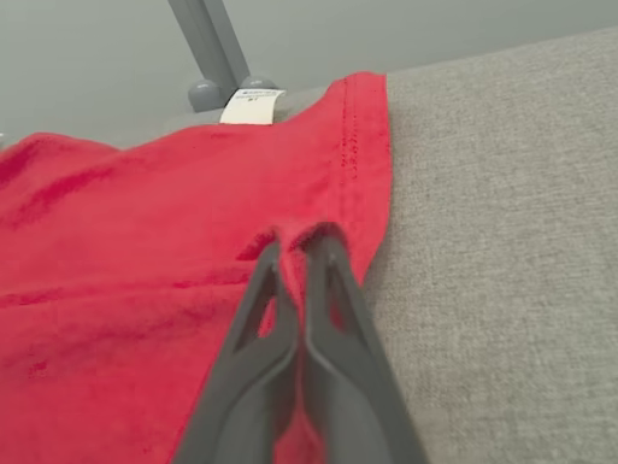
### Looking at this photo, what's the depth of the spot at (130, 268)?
19.7 centimetres.

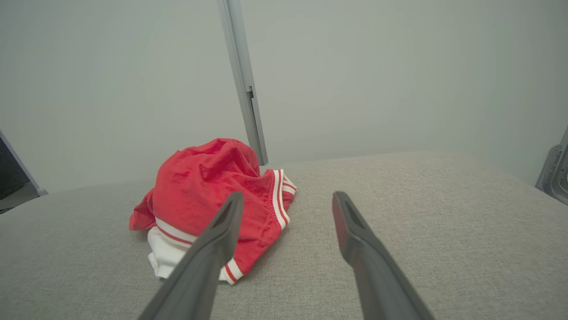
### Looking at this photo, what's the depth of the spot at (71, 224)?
34.1 centimetres.

